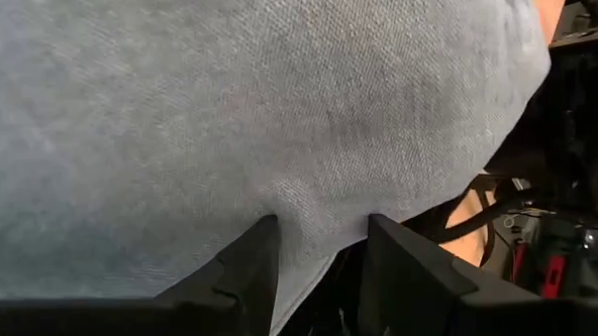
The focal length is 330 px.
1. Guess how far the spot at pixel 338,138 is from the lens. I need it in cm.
10.9
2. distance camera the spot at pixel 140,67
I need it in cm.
9.4
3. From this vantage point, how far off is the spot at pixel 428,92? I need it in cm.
10.8
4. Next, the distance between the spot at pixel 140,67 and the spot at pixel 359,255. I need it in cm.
12.0
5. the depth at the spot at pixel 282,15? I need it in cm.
9.2
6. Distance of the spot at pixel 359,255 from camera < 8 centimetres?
no
